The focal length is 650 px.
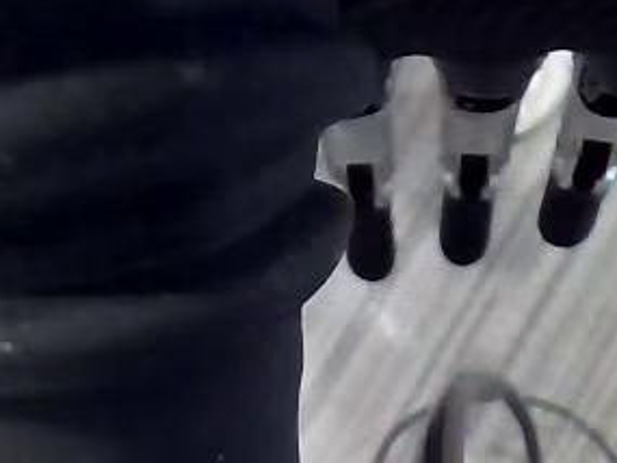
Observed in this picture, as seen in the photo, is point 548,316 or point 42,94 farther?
point 548,316

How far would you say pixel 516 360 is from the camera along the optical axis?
59.1 centimetres

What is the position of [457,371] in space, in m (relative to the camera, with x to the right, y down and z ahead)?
(0.142, 0.133, 0.608)

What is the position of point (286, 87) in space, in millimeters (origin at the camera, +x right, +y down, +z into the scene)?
(-1, -11, 55)

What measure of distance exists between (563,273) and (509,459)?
19.2cm

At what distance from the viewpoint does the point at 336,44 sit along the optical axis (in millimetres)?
58

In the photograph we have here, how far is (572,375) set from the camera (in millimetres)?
564

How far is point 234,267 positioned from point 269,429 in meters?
0.02

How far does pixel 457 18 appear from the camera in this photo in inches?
2.93

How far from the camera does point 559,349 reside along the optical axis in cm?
58.1

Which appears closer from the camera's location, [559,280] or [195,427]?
[195,427]

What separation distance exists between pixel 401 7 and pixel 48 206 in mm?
41

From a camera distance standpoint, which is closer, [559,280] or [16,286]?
[16,286]

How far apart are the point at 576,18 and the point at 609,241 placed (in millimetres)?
602

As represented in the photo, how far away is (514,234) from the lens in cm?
65.5

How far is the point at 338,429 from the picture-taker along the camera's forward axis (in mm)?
631

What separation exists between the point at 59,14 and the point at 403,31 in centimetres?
4.0

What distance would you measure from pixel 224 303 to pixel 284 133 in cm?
1.5

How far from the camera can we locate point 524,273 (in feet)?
2.07

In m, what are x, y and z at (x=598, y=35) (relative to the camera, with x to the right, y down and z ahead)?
(0.034, -0.023, 0.077)

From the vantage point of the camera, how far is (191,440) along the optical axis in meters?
0.06
